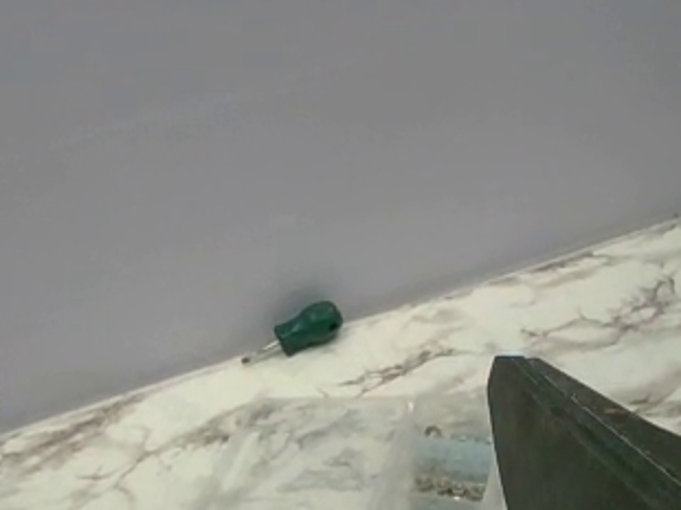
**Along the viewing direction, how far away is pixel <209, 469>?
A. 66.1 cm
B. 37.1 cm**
A

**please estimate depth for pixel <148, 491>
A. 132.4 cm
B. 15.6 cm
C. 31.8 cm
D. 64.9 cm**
D

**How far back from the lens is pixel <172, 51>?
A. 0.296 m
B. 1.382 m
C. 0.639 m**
C

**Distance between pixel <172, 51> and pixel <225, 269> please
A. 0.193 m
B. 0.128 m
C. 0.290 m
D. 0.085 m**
A

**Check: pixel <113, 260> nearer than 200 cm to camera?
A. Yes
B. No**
A

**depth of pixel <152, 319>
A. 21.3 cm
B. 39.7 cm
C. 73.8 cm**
C

